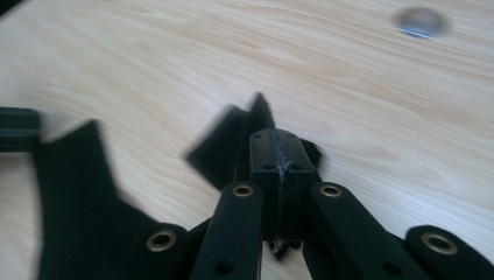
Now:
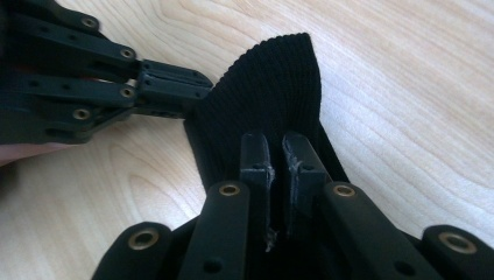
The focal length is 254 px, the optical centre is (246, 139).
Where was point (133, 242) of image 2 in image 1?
on the gripper
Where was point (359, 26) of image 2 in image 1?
[135, 91]
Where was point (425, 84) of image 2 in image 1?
[161, 116]
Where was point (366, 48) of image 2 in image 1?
[136, 102]
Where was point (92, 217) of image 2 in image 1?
out of view
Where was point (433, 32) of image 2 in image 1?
[168, 89]
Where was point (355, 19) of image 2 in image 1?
[134, 88]
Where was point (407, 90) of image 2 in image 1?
[152, 120]
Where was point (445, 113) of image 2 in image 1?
[167, 128]
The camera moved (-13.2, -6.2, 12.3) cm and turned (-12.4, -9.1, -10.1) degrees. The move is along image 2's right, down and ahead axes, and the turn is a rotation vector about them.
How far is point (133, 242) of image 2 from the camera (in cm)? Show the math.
In image 1: it moves with the camera, so can't triangulate
Estimated depth ≈ 5.5 cm
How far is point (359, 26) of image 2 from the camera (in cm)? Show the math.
In image 1: (135, 91)
Lens distortion: small
With the camera's turn undone = (135, 91) rotated by (12.4, 9.1, 10.1) degrees = (189, 19)
Shift in x = 189 - 359 = -170 px
Pixels from centre = 189 - 246 = -57 px
Depth = (focal length · move right - pixels from centre · move ahead) / shift = (254 · (-13.2) - (-57) · 12.3) / (-170) = (-3352.8 - (-701.1)) / (-170) = -2651.7 / (-170) = 15.6 cm
